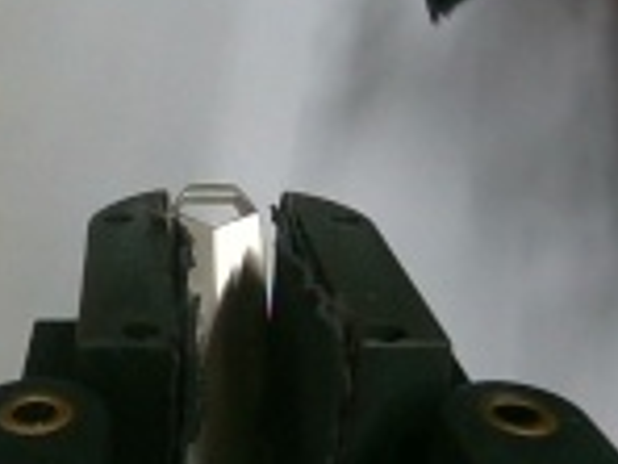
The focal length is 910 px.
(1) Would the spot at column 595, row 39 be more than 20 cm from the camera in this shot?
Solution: Yep
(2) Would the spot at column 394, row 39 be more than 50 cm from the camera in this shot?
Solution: Nope
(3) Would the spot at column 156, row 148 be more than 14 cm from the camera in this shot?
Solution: Yep
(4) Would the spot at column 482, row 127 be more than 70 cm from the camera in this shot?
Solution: Nope
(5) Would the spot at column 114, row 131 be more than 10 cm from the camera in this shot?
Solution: Yep
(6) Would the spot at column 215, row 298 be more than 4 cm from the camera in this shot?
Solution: Yep
